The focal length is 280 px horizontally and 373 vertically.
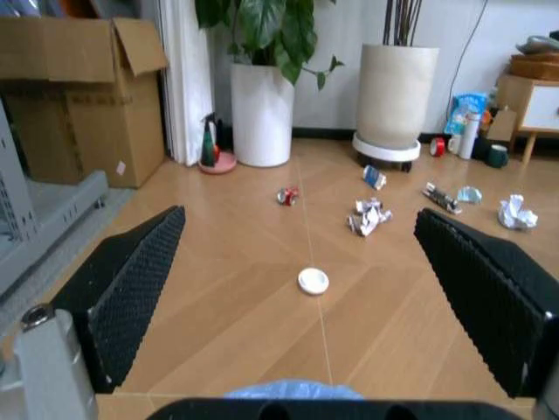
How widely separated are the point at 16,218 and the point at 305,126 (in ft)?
5.396

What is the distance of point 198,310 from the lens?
790mm

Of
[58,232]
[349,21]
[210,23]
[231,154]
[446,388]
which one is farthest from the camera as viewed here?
[349,21]

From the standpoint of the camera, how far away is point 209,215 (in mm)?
1179

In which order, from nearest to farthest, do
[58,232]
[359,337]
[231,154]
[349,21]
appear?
1. [359,337]
2. [58,232]
3. [231,154]
4. [349,21]

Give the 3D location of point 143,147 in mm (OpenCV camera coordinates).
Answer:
(-661, -237, 1385)

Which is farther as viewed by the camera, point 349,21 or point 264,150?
point 349,21

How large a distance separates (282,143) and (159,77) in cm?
72.7

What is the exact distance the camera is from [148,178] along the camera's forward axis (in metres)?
1.431

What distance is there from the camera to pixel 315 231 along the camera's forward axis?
1.124 metres

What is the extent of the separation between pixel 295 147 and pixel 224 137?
0.480 metres

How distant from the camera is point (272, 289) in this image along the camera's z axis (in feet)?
2.842

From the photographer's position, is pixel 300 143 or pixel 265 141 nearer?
pixel 265 141

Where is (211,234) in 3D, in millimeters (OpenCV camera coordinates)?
(-251, 67, 1075)

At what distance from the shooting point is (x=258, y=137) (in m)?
1.549

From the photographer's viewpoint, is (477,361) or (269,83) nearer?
(477,361)

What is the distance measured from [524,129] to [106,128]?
235.5 centimetres

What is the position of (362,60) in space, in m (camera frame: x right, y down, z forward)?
(0.478, -0.637, 1.584)

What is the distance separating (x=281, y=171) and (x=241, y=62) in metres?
0.512

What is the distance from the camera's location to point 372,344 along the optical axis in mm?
723

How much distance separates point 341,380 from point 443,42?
6.329 feet

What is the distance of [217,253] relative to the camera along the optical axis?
988 millimetres

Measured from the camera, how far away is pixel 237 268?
0.932 meters
